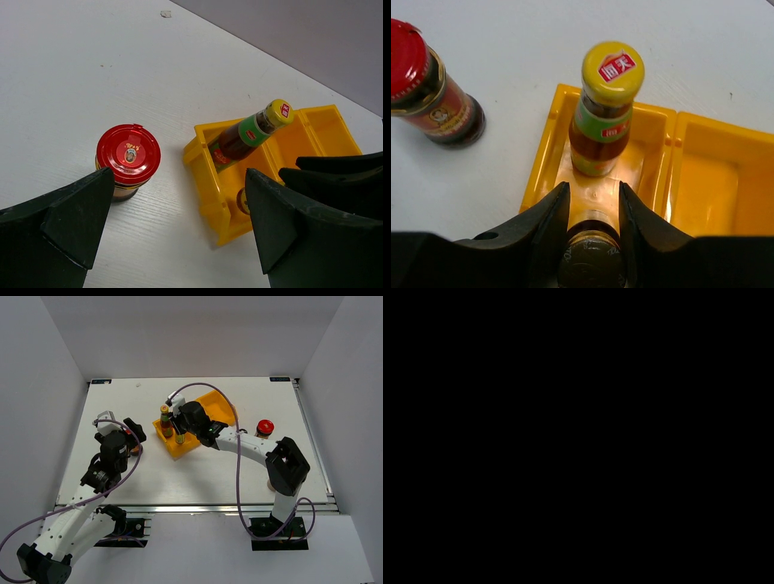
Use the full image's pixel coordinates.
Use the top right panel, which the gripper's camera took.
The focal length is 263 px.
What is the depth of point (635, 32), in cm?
36.4
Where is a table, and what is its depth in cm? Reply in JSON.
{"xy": [726, 35], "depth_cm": 37.5}
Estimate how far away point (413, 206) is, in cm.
28.7
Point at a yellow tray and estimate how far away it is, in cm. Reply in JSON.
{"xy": [669, 139], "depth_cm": 24.8}
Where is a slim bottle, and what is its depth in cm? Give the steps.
Location: (590, 276)
Edges: (559, 265), (623, 265)
Apparent size = 623 - 559 = 64 px
True size ~ 2.4 cm
Depth = focal length * true size / apparent size = 263 * 2.4 / 64 = 9.9 cm
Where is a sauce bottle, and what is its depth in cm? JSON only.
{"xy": [605, 109], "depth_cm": 14.7}
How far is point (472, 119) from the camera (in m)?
0.281
